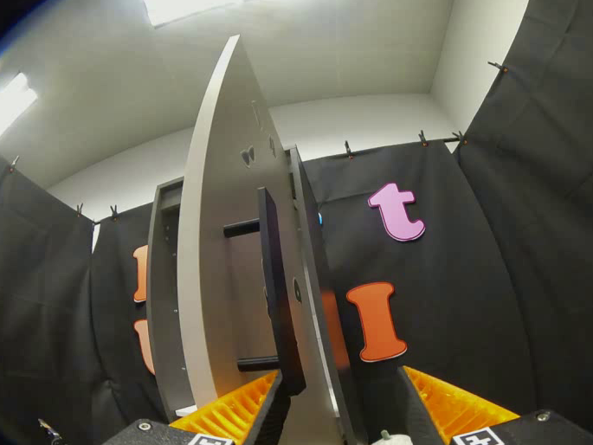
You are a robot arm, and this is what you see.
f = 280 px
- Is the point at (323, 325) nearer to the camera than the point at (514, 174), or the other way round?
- the point at (323, 325)
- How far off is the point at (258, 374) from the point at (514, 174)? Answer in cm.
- 96.6 cm
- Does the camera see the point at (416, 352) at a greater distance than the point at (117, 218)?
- nope
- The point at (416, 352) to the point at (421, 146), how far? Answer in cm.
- 85.8 cm
